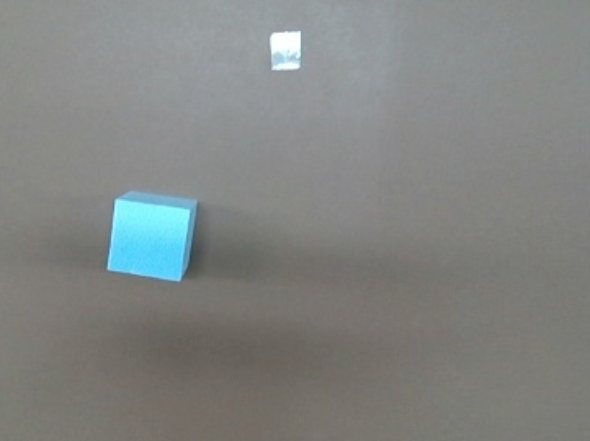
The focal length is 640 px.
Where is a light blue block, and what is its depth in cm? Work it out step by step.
Position in the image: (152, 234)
Endpoints: (114, 230), (191, 241)
Apparent size = sqrt((191 - 114)**2 + (241 - 230)**2) = 78 px
Physical size ~ 6.3 cm
Depth = focal length * physical size / apparent size = 640 * 6.3 / 78 = 51.7 cm
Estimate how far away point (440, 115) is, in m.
0.534
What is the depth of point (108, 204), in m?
0.566
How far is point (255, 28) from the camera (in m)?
0.532
